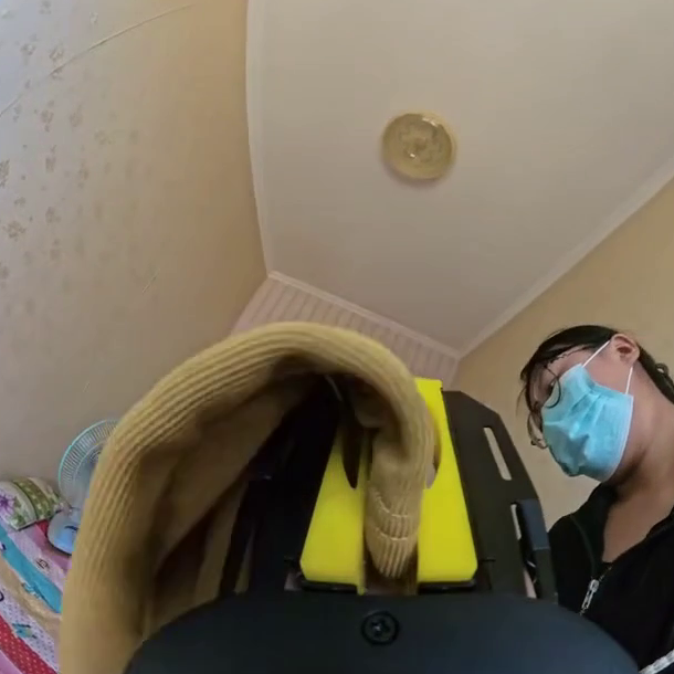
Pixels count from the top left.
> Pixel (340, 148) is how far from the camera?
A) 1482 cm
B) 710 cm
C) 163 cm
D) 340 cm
C
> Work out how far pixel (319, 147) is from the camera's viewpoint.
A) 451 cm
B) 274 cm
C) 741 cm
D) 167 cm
D
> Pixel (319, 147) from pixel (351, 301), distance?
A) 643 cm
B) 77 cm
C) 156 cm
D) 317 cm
C
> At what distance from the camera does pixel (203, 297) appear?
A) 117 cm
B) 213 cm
B
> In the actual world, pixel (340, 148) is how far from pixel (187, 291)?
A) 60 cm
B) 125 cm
B
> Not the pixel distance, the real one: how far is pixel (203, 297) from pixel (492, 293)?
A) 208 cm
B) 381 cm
A
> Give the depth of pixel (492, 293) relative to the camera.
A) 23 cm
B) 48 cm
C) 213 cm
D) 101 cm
C
